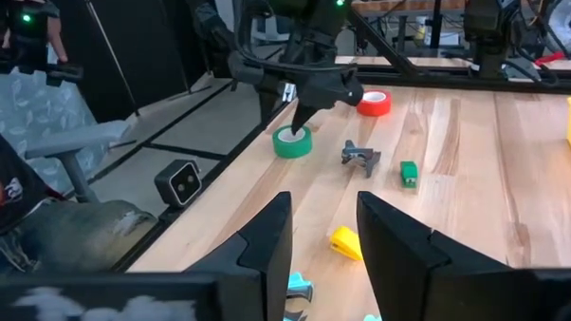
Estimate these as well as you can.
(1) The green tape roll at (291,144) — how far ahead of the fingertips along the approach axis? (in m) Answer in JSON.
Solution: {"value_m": 0.343}
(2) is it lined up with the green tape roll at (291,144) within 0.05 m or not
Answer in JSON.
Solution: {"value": false}
